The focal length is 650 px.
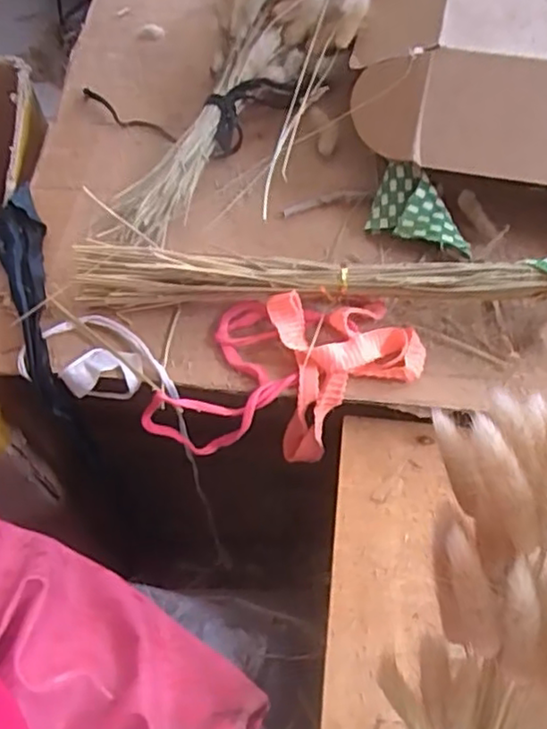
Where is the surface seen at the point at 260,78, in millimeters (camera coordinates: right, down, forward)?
(-12, -234, 543)

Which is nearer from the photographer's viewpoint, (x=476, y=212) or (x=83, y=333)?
(x=83, y=333)

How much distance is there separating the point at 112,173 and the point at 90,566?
317 mm

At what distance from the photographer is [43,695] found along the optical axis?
0.271 m

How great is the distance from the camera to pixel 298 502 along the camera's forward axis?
0.776 metres

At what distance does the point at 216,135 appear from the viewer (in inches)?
20.90

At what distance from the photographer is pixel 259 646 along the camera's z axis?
433mm

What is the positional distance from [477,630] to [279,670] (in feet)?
0.734

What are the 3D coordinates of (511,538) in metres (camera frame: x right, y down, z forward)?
(0.087, 0.064, 0.245)

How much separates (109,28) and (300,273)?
368 mm

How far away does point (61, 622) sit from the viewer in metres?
0.314

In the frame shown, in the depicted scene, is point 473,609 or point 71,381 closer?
point 473,609

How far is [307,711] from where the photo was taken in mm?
414

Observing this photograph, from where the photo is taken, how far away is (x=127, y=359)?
0.435m

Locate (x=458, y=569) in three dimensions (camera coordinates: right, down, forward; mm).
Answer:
(67, 74, 240)

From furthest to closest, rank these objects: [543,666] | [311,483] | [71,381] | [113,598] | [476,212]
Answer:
[311,483], [476,212], [71,381], [113,598], [543,666]

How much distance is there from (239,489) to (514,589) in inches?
21.48

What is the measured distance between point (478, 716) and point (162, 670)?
147 millimetres

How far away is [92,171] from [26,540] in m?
0.315

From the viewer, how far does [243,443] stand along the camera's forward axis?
0.676 meters

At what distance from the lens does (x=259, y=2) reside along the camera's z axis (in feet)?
1.734

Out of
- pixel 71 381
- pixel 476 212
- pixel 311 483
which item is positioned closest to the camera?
pixel 71 381
